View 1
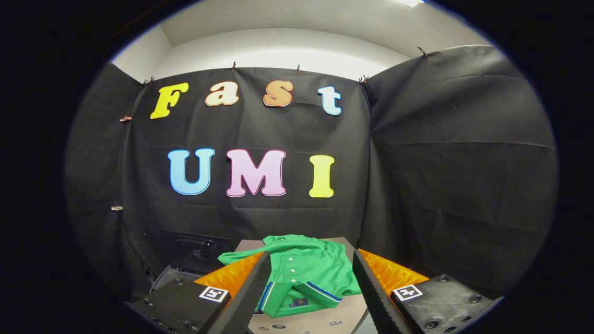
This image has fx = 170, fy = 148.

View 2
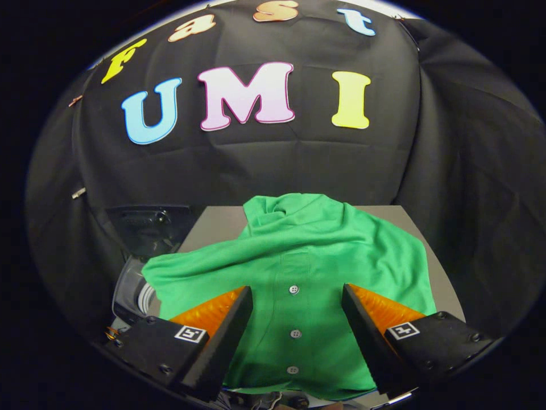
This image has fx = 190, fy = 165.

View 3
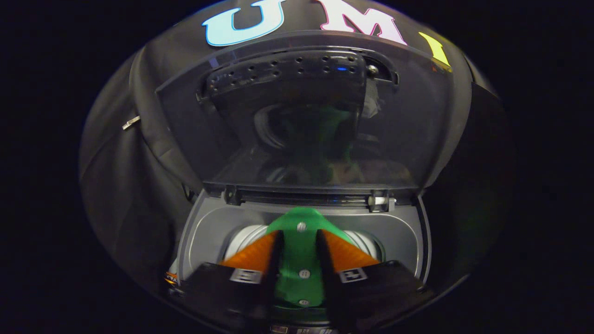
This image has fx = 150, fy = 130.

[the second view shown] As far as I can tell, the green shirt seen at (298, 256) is 18.4 cm from the camera.
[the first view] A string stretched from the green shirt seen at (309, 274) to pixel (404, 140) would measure 84.9 cm.
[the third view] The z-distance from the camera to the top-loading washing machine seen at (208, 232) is 20.9 cm.
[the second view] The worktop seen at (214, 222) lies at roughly 32.8 cm from the camera.
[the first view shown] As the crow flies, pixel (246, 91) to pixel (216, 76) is 31.9 cm.
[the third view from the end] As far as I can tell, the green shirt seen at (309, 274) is 28.3 cm from the camera.
